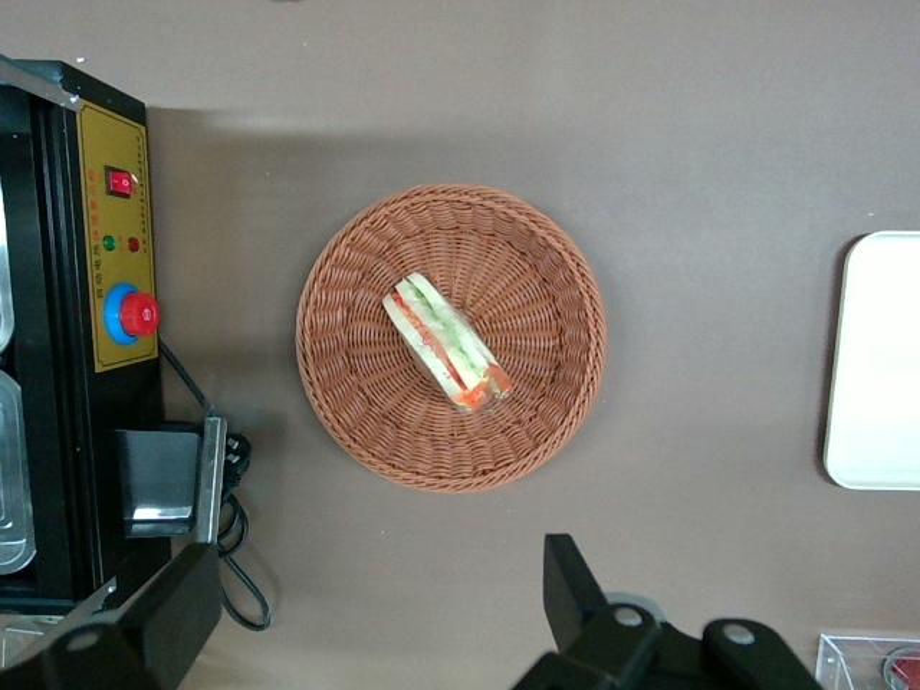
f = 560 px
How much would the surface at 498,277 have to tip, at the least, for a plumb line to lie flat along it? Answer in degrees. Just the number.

86

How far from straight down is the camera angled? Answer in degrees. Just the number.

8

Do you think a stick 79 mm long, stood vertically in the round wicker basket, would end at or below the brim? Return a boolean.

false

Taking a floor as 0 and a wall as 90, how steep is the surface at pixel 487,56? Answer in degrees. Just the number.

0

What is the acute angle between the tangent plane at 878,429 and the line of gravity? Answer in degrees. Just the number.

88

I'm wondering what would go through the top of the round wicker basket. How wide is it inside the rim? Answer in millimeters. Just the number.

275

